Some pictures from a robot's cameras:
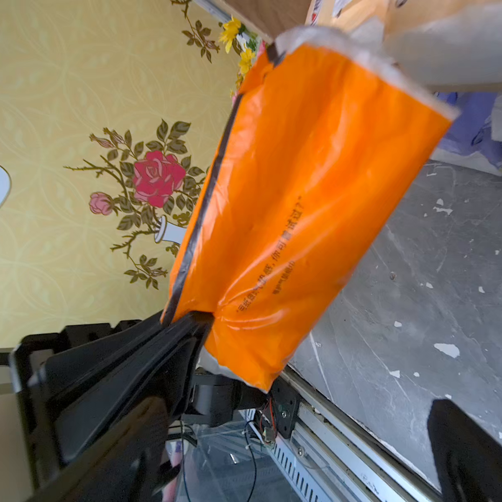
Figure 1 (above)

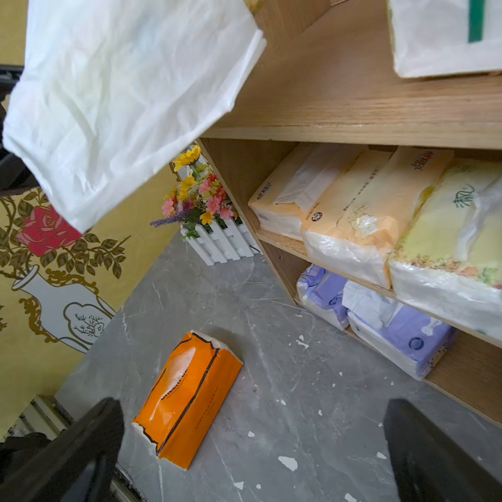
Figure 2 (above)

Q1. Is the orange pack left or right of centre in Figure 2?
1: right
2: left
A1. 2: left

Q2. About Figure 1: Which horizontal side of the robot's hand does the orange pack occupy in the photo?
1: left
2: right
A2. 2: right

